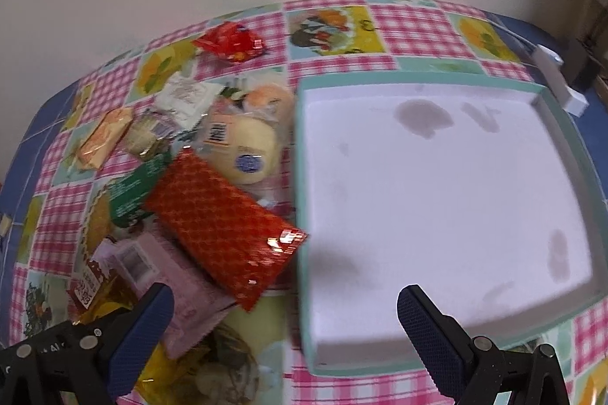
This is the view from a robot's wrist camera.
Operator: right or left: where does the white tray at pixel x=459, y=191 have to go to get to the small red wrapper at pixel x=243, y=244?
Robot: Left
Operator: Seen in the photo, is the pink packet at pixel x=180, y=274 positioned left or right of the white tray at pixel x=459, y=191?
Robot: Left
Operator: I need to know whether the small red wrapper is too wide for fingers that open to 20 mm. Is it? Answer yes or no.
Robot: Yes
Operator: As the frame is displayed, does the pink packet sit down or up from the white tray at pixel x=459, y=191?
Robot: Down
